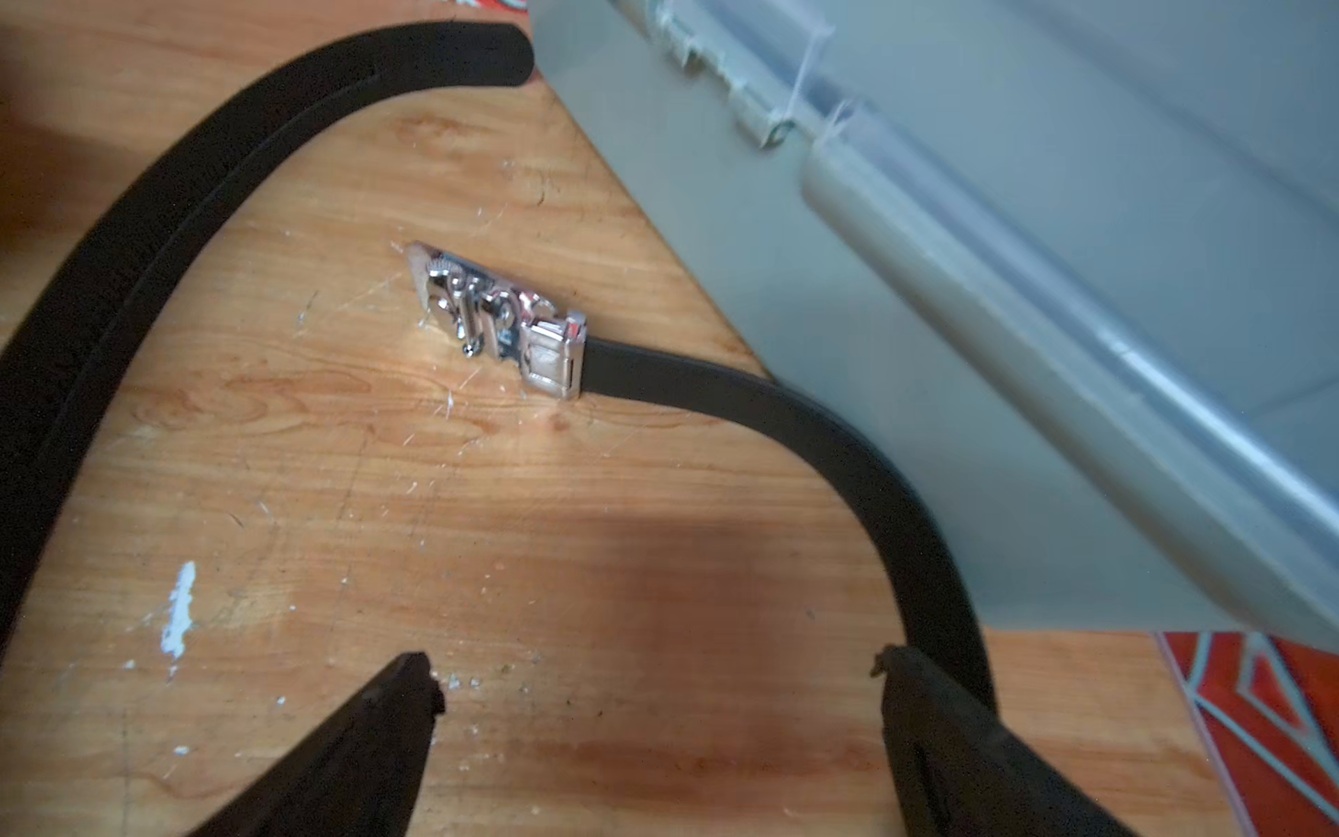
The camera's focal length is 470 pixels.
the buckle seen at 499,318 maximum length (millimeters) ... 80
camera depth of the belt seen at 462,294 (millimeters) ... 188
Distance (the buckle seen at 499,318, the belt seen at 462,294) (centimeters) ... 1.7
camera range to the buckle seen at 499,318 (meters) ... 0.189
